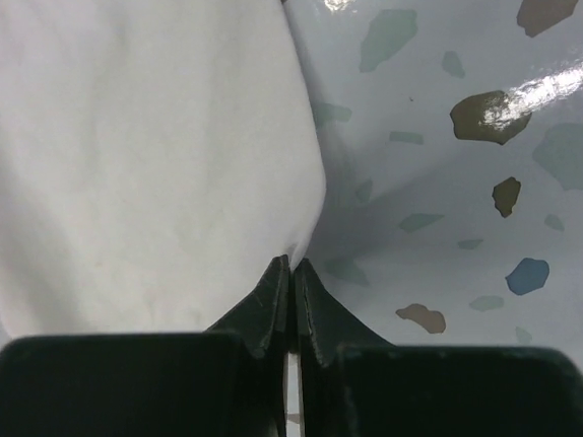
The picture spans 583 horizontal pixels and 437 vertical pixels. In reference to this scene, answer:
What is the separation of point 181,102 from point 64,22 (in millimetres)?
52

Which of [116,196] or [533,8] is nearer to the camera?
[533,8]

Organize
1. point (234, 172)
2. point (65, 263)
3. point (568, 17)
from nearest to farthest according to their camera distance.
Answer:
point (568, 17) → point (234, 172) → point (65, 263)

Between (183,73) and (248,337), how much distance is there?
3.96 inches

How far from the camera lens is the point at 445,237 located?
0.138m

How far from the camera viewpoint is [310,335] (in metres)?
0.078

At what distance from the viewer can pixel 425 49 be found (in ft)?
0.370

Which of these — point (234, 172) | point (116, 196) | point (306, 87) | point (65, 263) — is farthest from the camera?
point (65, 263)

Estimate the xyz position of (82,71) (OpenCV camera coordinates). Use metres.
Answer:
(-0.080, -0.056, 0.152)

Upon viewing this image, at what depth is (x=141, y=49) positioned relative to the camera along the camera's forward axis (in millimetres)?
140

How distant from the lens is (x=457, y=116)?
118 mm

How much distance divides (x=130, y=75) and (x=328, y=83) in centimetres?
7.4

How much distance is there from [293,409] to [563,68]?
11.6cm

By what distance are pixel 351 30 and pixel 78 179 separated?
13.1 centimetres

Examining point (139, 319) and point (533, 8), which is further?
point (139, 319)

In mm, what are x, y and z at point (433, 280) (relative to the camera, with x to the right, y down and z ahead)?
(52, 23, 147)

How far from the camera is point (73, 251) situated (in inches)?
7.62

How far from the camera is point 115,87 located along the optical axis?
150mm

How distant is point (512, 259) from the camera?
13.3cm

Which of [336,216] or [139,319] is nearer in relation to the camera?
[336,216]

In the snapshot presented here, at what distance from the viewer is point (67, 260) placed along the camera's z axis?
0.643ft

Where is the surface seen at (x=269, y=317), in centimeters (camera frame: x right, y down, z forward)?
(-0.5, 2.2, 8.9)
